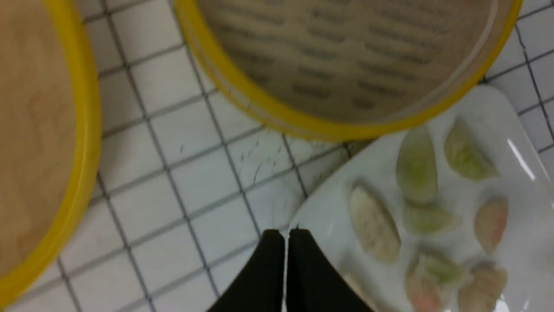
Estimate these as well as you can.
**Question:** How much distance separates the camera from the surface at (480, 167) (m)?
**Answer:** The depth is 0.330 metres.

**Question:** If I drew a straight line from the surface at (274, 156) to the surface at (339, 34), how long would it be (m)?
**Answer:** About 0.108 metres, straight-line.

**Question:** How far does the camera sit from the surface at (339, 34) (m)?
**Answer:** I'd say 0.300 metres.

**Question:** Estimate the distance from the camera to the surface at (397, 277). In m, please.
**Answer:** Looks like 0.329 metres.

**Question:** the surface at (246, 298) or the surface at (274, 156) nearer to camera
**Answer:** The surface at (246, 298) is nearer.

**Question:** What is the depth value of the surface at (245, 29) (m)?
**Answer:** Its depth is about 0.283 metres.

